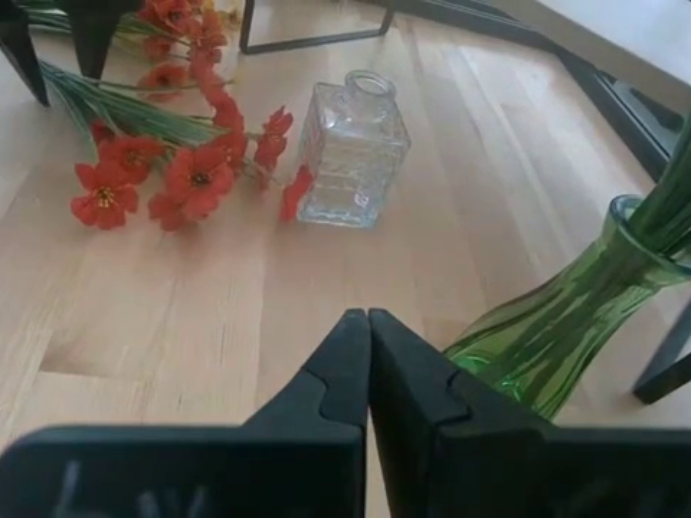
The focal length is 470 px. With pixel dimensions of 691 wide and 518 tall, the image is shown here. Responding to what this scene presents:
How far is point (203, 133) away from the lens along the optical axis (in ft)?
0.93

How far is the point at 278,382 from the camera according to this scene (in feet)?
0.72

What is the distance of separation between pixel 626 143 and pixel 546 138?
11.2 cm

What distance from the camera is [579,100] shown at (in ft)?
1.85

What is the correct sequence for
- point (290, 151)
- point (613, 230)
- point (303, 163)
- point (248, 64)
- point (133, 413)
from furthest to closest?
point (248, 64) → point (290, 151) → point (303, 163) → point (133, 413) → point (613, 230)

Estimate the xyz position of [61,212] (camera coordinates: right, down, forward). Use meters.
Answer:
(-0.156, -0.026, 0.246)

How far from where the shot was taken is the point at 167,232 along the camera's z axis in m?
0.26

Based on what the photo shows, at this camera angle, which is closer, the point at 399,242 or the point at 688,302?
the point at 399,242

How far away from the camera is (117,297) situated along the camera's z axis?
0.22 meters

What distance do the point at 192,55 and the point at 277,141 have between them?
4.44 inches

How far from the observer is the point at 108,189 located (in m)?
0.25

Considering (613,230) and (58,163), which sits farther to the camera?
(58,163)

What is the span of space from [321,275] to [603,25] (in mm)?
193

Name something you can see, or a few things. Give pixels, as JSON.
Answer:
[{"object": "green glass vase", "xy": [563, 324]}, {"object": "small clear glass bottle", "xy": [354, 151]}]

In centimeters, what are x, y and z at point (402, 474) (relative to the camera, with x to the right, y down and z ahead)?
(0.9, 3.4, 7.5)

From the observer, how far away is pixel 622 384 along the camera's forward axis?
0.29 m

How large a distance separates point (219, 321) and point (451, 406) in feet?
0.60

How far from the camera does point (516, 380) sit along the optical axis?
217 mm
